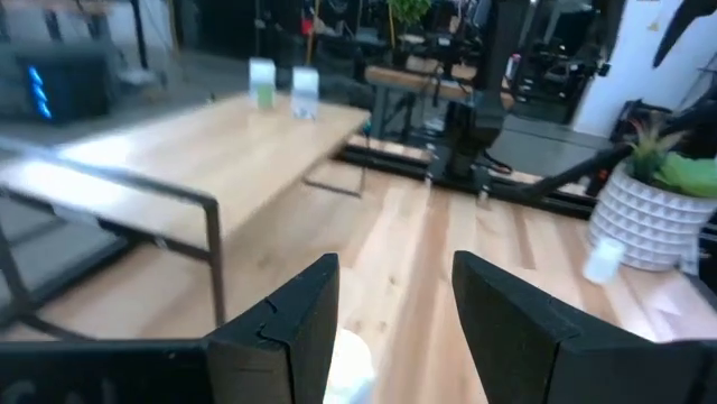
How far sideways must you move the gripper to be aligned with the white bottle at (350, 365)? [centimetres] Left by 1.8 cm
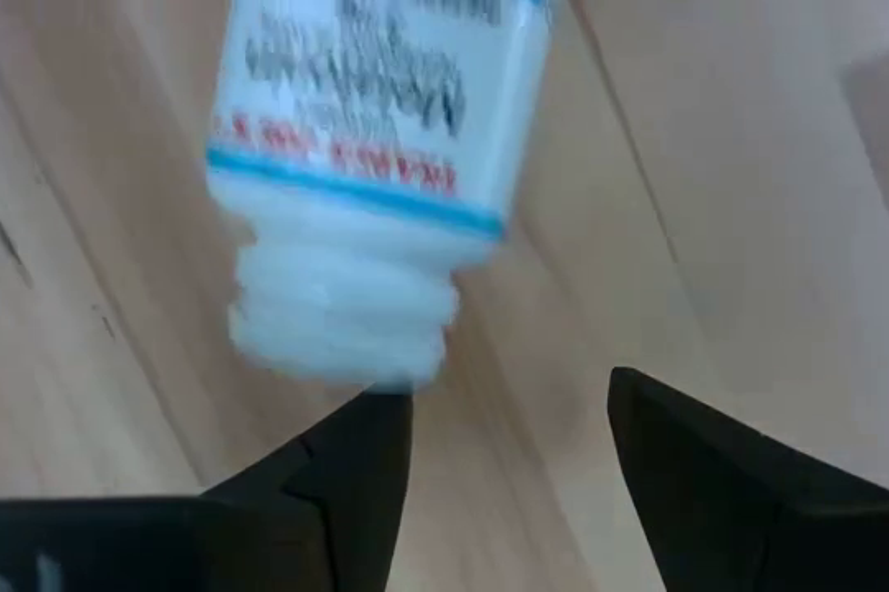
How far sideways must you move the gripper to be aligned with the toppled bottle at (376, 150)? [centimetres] Left by 2.2 cm
